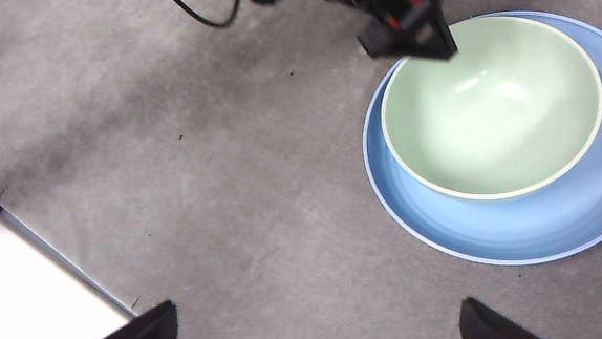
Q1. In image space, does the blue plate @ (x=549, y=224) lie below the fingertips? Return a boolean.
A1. False

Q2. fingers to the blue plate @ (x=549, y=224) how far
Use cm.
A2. 25.7 cm

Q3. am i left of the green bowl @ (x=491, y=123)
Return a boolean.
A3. True

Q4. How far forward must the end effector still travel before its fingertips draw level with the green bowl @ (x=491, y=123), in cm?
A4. 26.1 cm

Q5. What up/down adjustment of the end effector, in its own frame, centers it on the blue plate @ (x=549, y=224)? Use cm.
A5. Down 6.1 cm

